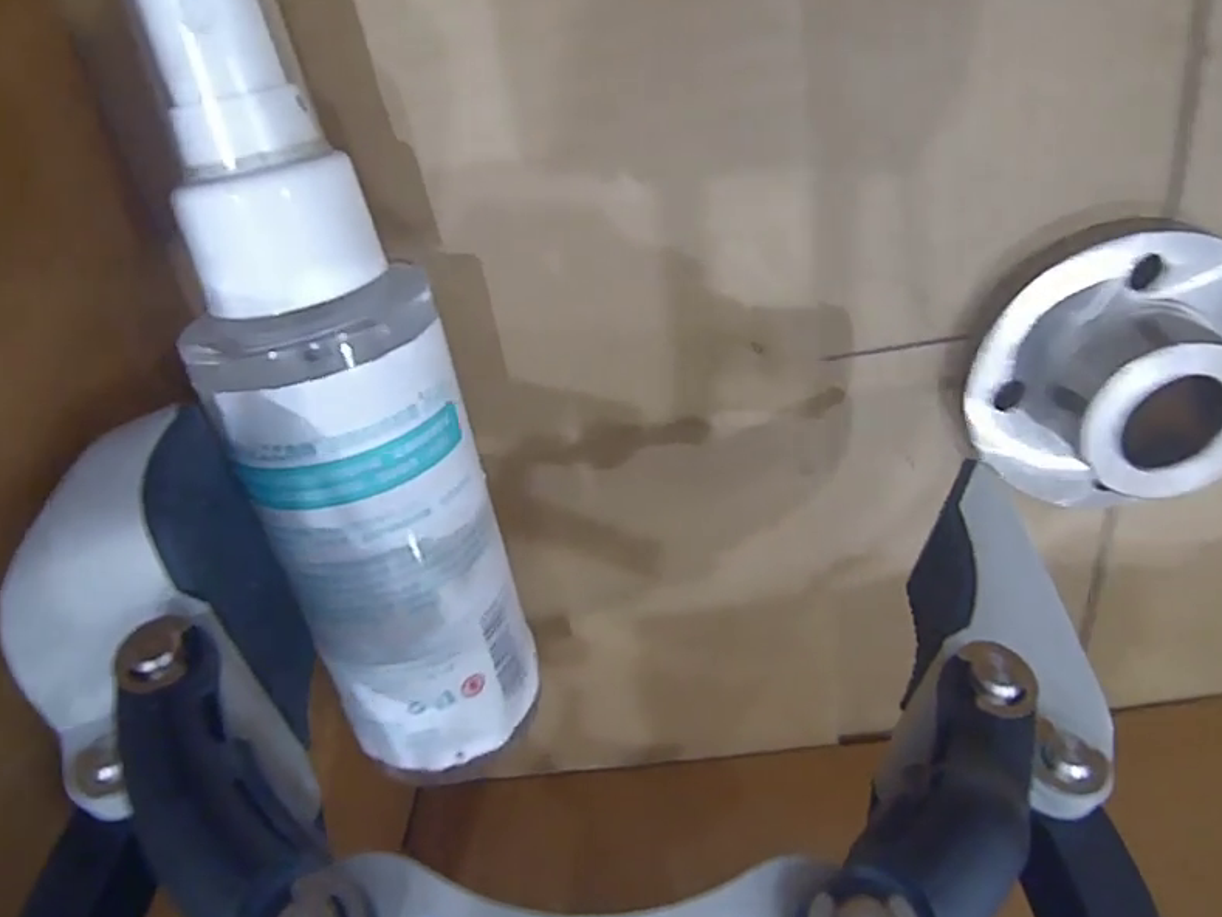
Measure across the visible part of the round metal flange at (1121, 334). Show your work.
Actual size ≈ 4.5 cm
Endpoints: (1107, 239), (1145, 498)
Size in pixels = sqrt((1145 - 1107)^2 + (498 - 239)^2) = 262 px
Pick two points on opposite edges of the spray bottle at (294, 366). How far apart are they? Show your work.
Actual size ≈ 3.6 cm
Endpoints: (206, 408), (433, 302)
Size in pixels = sqrt((433 - 206)^2 + (408 - 302)^2) = 251 px
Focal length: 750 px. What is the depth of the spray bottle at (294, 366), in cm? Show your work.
Depth = focal length * actual size / size in pixels = 750 * 3.6 / 251 = 10.8 cm
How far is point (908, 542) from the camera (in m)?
0.163
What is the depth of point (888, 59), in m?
0.116
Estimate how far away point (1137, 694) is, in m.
0.184
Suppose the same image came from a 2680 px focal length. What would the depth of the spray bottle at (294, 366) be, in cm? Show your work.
Depth = focal length * actual size / size in pixels = 2680 * 3.6 / 251 = 38.4 cm
